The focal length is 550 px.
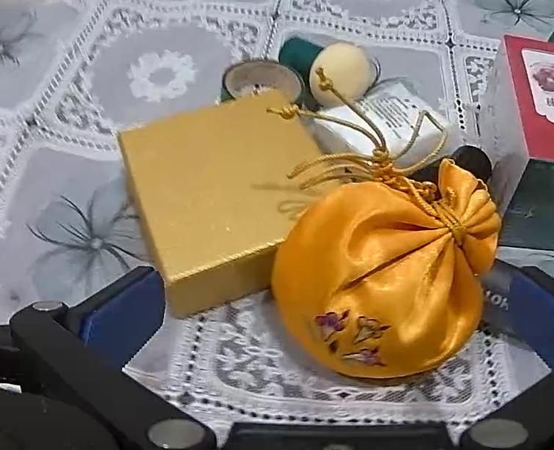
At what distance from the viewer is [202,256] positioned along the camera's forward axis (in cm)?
21.0

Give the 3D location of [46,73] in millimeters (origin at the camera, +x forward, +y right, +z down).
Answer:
(306, -143, -87)

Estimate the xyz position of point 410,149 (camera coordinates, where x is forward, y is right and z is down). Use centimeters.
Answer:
(25.0, 6.2, -3.5)

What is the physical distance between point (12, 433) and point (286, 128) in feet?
0.66

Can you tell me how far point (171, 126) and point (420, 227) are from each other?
0.12 metres

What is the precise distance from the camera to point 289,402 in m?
0.21

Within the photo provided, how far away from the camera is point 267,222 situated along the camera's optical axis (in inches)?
8.61

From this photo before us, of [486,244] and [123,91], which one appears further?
[123,91]

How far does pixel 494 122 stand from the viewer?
0.26m

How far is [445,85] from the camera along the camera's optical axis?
0.33 meters

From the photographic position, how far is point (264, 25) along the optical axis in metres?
0.35

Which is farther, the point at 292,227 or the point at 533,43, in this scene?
the point at 533,43

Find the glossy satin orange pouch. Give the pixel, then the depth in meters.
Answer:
(386, 275), 0.181 meters

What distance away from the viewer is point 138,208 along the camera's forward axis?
9.10 inches

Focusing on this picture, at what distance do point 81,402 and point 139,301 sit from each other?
2.13 inches

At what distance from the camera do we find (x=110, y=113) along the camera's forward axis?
297mm

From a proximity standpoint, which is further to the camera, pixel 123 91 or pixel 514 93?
pixel 123 91
